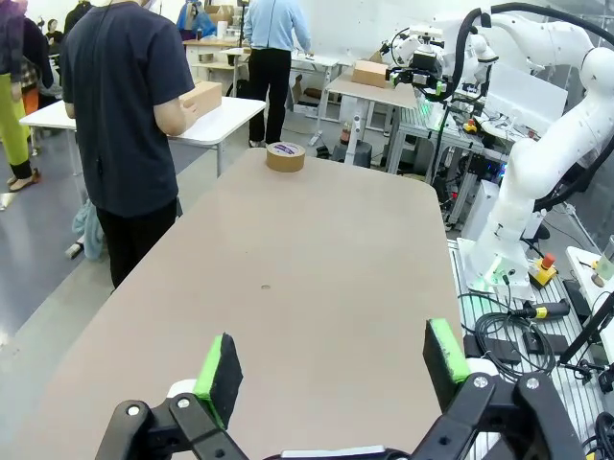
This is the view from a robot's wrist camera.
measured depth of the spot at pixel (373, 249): 30.4 in.
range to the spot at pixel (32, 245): 64.5 in.
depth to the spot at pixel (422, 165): 102.8 in.
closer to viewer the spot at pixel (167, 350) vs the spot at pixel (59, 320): The spot at pixel (167, 350).
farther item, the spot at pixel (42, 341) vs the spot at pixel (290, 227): The spot at pixel (42, 341).
